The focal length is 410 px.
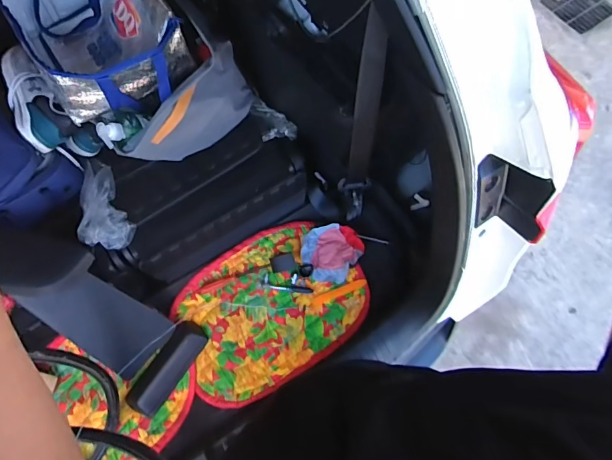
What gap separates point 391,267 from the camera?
45.21 inches

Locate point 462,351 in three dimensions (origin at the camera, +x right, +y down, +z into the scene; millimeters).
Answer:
(676, 525, 1786)

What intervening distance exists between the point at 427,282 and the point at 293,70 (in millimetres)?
548

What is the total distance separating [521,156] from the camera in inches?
22.25

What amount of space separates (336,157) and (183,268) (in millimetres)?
494

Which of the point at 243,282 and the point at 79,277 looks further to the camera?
the point at 243,282

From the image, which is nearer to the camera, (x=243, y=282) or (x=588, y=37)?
(x=243, y=282)

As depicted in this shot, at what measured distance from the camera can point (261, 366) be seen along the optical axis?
1.016 metres

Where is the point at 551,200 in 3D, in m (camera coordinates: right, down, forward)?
(0.359, -0.043, 0.602)

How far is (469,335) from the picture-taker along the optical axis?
70.09 inches

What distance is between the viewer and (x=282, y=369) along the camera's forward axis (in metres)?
1.012

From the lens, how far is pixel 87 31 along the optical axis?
946 mm

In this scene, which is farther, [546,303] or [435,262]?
[546,303]

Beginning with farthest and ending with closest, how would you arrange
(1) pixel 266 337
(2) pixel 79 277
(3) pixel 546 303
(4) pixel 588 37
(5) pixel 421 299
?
(4) pixel 588 37
(3) pixel 546 303
(1) pixel 266 337
(5) pixel 421 299
(2) pixel 79 277

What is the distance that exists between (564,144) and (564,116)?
40 mm

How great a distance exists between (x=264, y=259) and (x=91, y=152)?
0.500 metres

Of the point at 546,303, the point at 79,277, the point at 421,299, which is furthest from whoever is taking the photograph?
the point at 546,303

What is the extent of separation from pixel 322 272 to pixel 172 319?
0.404 m

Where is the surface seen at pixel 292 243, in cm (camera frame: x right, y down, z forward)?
(-3.5, 3.7, 111.5)

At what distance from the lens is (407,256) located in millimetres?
1002

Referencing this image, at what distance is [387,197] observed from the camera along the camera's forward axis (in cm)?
114.4

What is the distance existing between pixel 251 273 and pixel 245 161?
0.298 metres

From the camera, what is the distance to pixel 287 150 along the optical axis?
41.17 inches
